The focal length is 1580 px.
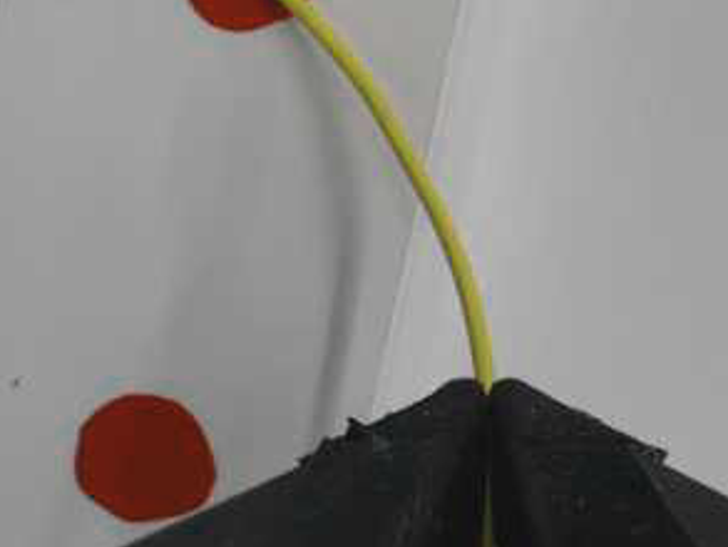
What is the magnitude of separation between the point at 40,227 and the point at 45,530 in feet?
0.120

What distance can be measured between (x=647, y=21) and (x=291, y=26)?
5.4 cm

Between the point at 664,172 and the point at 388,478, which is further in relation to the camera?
the point at 664,172

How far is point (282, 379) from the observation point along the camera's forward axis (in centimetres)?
19.1

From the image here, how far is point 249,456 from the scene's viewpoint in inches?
7.54

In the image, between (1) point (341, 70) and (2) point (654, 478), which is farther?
(1) point (341, 70)

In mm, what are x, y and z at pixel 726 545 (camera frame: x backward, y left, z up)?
(-96, -22, -17)

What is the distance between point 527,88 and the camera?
0.214 metres

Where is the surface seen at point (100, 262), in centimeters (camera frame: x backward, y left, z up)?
(-19.1, 3.1, 0.1)

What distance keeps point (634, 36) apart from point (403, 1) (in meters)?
0.042

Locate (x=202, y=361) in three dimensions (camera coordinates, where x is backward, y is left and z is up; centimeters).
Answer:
(-19.1, 1.9, -1.1)

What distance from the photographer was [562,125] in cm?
21.4

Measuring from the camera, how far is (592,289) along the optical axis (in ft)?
0.706

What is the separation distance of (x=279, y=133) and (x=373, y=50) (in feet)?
0.048

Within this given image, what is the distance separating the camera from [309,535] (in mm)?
97

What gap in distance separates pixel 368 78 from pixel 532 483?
0.076m

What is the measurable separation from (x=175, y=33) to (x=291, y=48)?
0.045 feet

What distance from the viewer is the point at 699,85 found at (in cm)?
21.4

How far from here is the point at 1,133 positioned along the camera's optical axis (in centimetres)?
19.0

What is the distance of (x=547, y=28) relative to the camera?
0.702ft

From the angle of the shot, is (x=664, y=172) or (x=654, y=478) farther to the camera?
(x=664, y=172)
